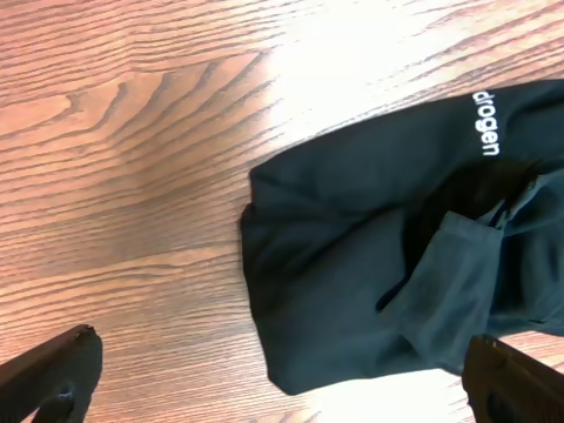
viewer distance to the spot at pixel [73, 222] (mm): 276
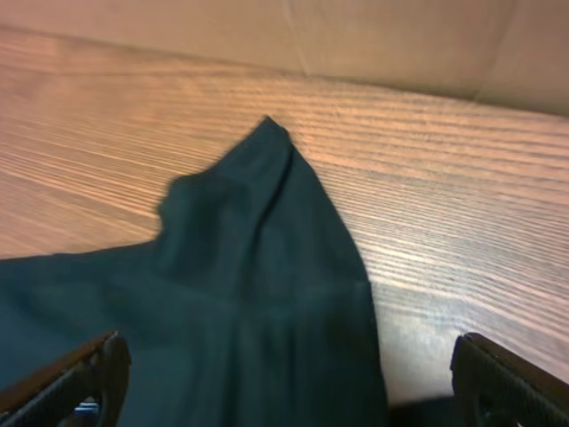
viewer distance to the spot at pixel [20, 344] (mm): 313
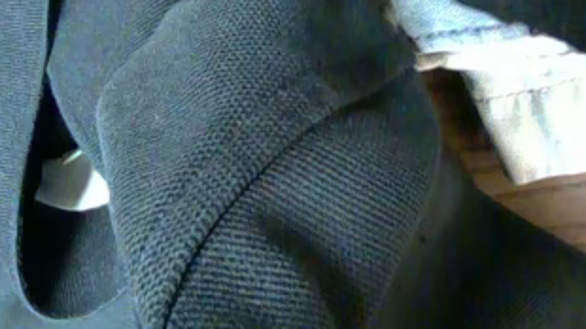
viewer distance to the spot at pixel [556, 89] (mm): 158
